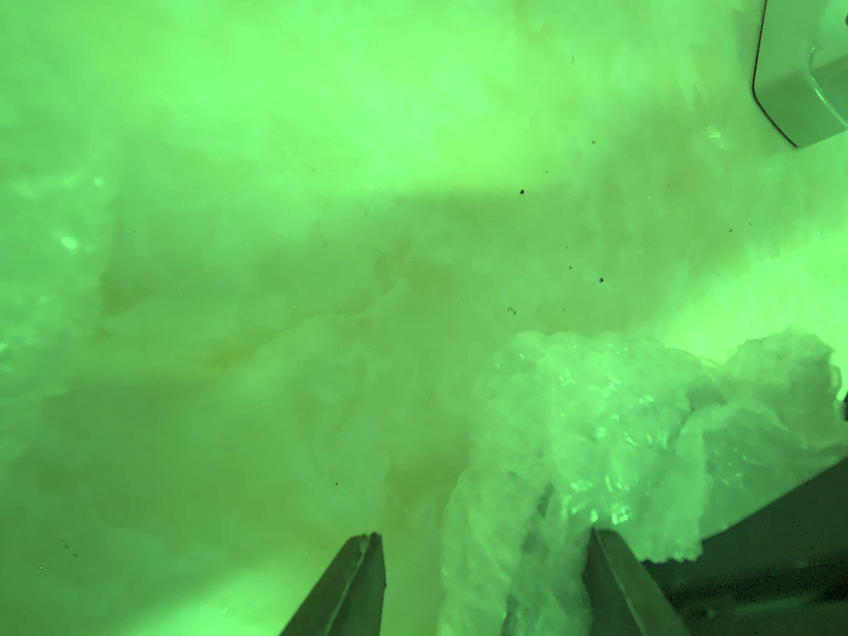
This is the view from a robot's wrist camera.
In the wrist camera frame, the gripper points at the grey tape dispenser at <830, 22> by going up.
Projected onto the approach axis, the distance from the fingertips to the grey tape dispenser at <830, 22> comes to 19.9 cm.
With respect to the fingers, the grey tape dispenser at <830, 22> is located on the right.
